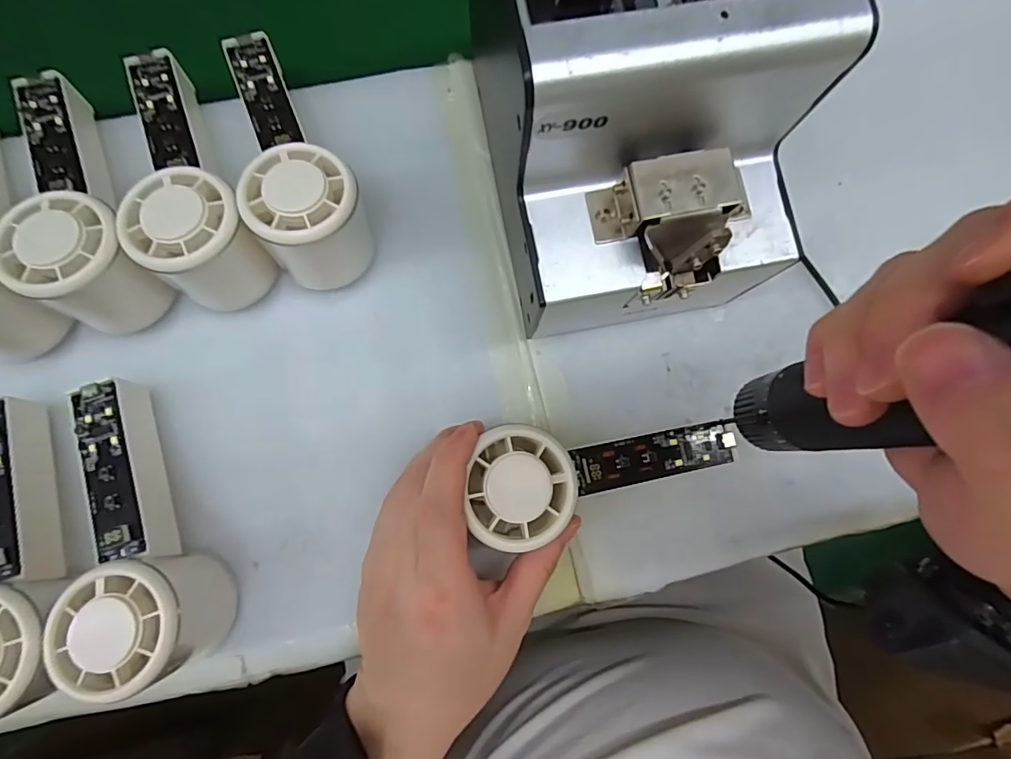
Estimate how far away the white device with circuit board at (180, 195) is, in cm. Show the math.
Edge pixels: (124, 59), (240, 310)
Physical span ≈ 15.3 cm
Span in the image = √((240 - 124)² + (310 - 59)²) = 277 px
Focal length ≈ 490 px
Depth = focal length × physical span / span in the image = 490 × 15.3 / 277 = 27.1 cm
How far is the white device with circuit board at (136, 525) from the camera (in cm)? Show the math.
Edge pixels: (141, 385), (108, 703)
Physical span ≈ 16.9 cm
Span in the image = √((141 - 108)² + (703 - 385)²) = 320 px
Depth = focal length × physical span / span in the image = 490 × 16.9 / 320 = 25.9 cm
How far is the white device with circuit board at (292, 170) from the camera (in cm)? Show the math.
Edge pixels: (222, 42), (366, 272)
Physical span ≈ 15.1 cm
Span in the image = √((366 - 222)² + (272 - 42)²) = 271 px
Depth = focal length × physical span / span in the image = 490 × 15.1 / 271 = 27.3 cm
